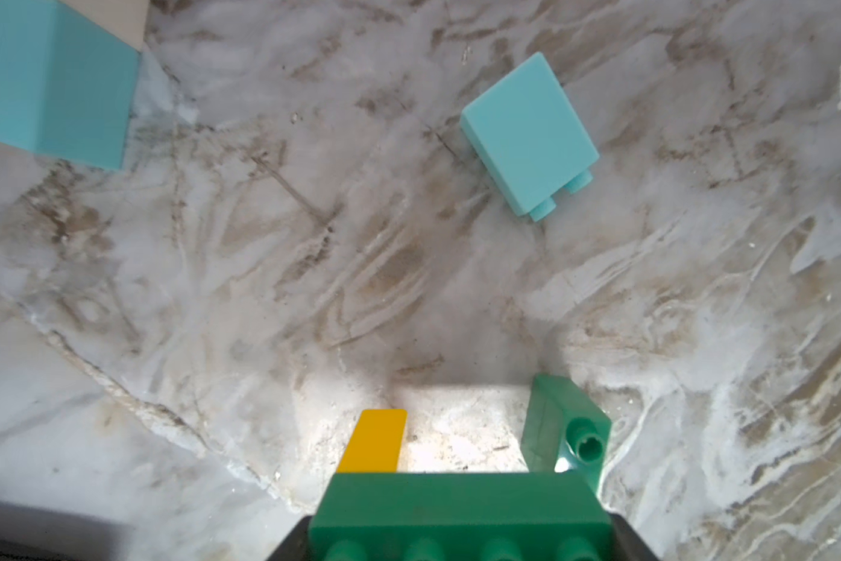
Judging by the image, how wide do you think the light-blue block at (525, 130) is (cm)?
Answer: The width of the light-blue block at (525, 130) is 3.4 centimetres.
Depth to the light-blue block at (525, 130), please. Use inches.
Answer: From the lens, the light-blue block at (525, 130) is about 5.3 inches away.
